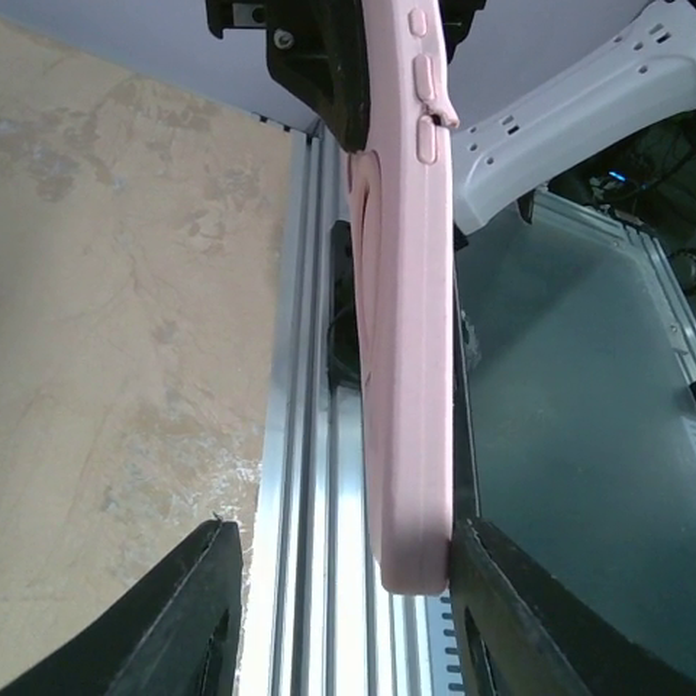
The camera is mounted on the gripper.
Does the extended centerline of the gripper come within 20 millimeters of the pink case at 398,180? Answer yes or no.
=> no
If the hand keeps moving straight where it points, how far until the fingertips are level with the pink case at 398,180?
=> about 43 millimeters
